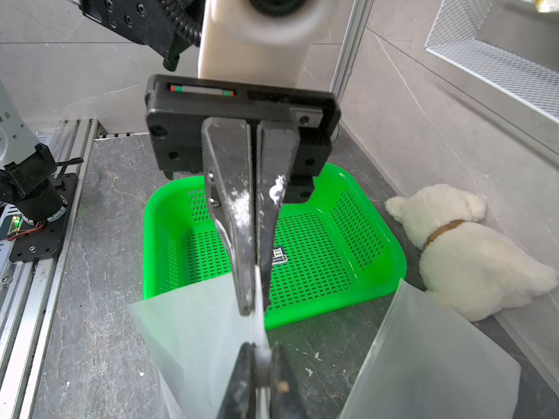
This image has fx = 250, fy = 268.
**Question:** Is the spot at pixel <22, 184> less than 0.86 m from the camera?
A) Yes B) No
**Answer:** A

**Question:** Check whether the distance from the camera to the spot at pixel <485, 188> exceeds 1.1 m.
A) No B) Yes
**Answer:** A

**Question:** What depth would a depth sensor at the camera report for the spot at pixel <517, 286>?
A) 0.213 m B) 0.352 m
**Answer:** B

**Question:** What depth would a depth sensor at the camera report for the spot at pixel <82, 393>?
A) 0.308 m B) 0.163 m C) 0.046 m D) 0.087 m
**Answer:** A

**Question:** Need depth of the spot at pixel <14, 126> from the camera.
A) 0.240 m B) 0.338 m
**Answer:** B

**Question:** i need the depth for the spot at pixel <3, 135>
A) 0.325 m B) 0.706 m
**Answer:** A

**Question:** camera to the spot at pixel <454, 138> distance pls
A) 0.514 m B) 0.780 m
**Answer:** A

